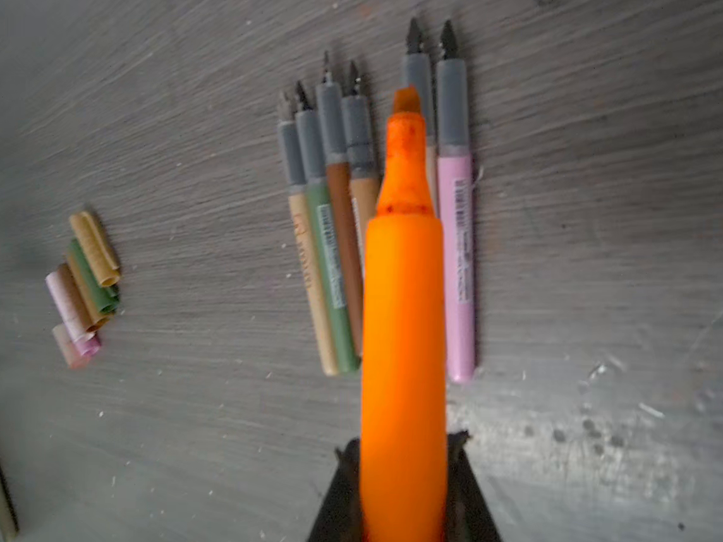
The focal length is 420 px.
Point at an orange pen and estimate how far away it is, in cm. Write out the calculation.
Pixel: (402, 448)
Opposite edges: (366, 340), (444, 340)
Span in the image = 444 - 366 = 78 px
Actual span ≈ 1.3 cm
Depth = focal length · actual span / span in the image = 420 · 1.3 / 78 = 7.0 cm
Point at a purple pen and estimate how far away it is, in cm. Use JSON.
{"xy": [452, 72], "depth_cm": 14.4}
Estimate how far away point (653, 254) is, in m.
0.128
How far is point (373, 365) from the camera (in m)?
0.072
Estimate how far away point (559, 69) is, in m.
0.135
